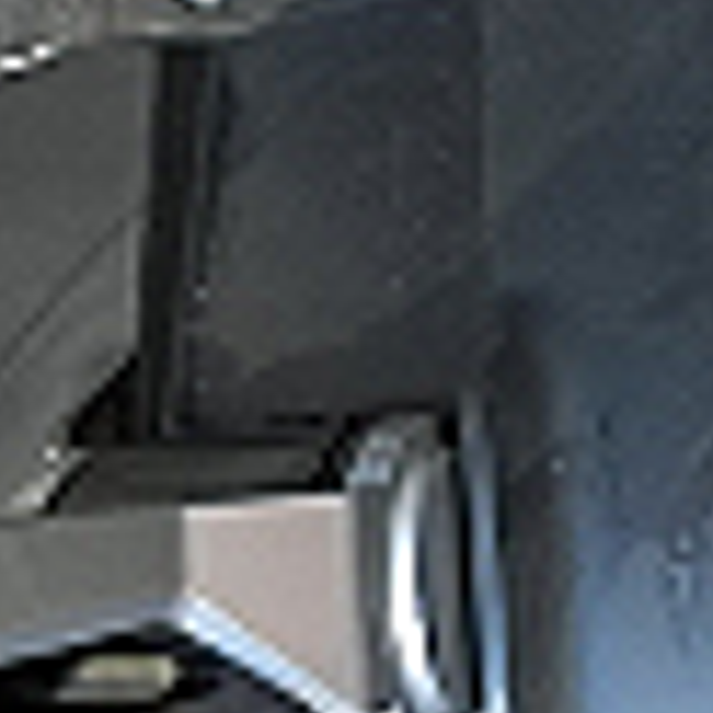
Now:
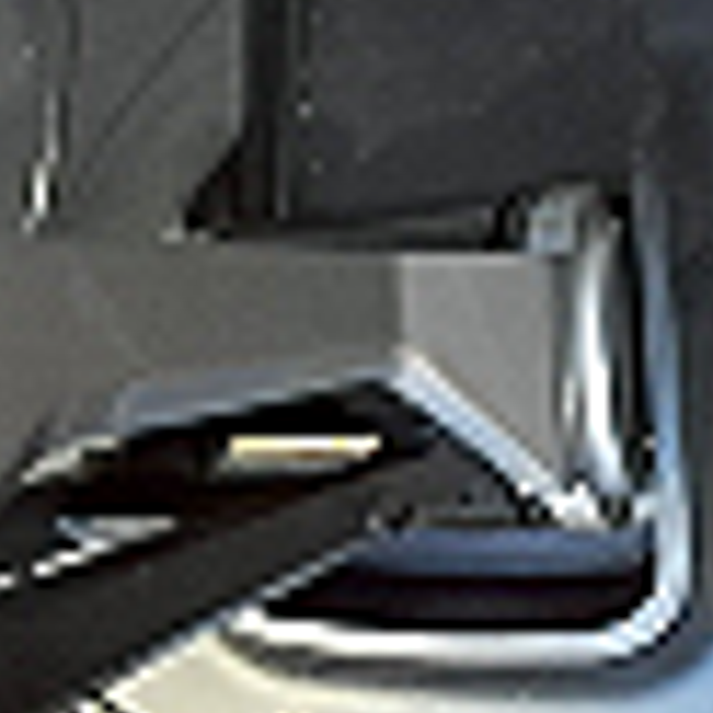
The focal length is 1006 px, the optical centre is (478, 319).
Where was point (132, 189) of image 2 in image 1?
[32, 399]
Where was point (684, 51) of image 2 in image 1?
[523, 290]
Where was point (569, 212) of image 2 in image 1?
[400, 442]
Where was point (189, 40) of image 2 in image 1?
[92, 265]
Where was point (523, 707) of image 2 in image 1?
out of view
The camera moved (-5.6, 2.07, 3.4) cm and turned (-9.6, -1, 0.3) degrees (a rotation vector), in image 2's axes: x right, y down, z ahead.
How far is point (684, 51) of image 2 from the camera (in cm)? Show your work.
Match in image 1: (523, 290)
Lens distortion: small
With the camera's turn undone = (523, 290) rotated by (9.6, 1, -0.3) degrees = (541, 118)
Shift in x = 541 - 684 = -143 px
Pixels from centre = 541 - 478 = 63 px
Depth = (focal length · move right - pixels from centre · move ahead) / shift = (1006 · (-5.6) - 63 · 3.4) / (-143) = (-5633.6 - 214.2) / (-143) = -5847.8 / (-143) = 40.9 cm
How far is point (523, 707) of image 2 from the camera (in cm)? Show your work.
Match in image 1: out of view, so can't triangulate
Estimated depth ≈ 40.5 cm
